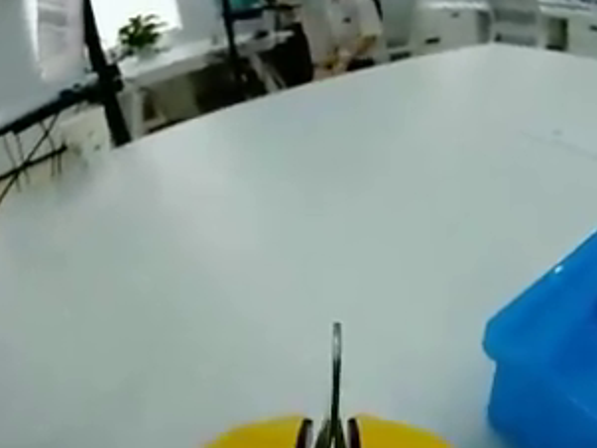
The picture puts pixel <260, 40> at a depth of 2.02 m.
The difference in camera distance, pixel <246, 66> minus pixel <76, 314>, is 1.91 m.
The depth of pixel <421, 282> is 0.24 m.
The camera is separated from pixel <304, 72> by 2.30 m.
Relative to the camera, pixel <199, 419> sits at a depth of 0.18 m.
Straight-line distance, pixel <246, 66> to pixel <304, 72>: 0.34 m.
